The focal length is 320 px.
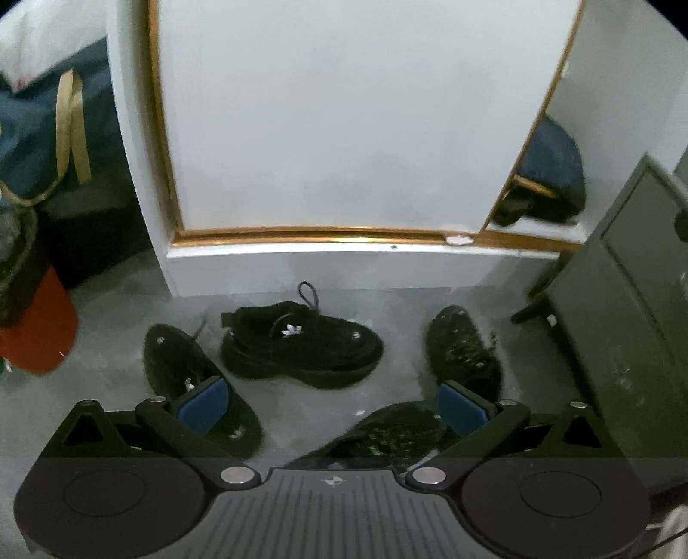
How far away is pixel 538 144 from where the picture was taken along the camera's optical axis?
0.602 metres

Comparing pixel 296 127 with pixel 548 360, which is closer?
pixel 296 127

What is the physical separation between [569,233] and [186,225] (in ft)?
3.182

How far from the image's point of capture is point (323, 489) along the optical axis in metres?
0.057

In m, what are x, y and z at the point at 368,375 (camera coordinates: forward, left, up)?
(0.543, -0.061, -0.112)

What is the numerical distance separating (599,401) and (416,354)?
36.6 centimetres

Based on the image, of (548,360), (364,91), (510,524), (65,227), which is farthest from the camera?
(548,360)

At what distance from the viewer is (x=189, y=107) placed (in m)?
0.324

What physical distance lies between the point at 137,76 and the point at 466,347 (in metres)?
0.610

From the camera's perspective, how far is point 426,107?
1.205 ft

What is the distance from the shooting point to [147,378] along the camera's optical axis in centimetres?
46.8

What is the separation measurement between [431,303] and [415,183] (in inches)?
10.40

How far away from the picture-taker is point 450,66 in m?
0.311

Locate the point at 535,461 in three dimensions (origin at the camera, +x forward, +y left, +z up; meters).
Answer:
(0.058, -0.047, -0.035)

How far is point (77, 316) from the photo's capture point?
49.5 centimetres

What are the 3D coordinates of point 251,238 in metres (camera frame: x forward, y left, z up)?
(0.520, 0.135, 0.118)

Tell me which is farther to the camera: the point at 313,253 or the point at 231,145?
the point at 313,253

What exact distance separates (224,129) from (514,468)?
45.0cm

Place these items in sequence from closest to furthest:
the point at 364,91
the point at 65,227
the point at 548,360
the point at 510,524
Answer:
the point at 510,524 < the point at 364,91 < the point at 65,227 < the point at 548,360

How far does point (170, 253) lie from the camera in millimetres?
490

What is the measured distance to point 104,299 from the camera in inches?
20.79

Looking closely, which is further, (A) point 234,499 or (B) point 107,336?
(B) point 107,336

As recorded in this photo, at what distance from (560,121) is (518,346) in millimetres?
811
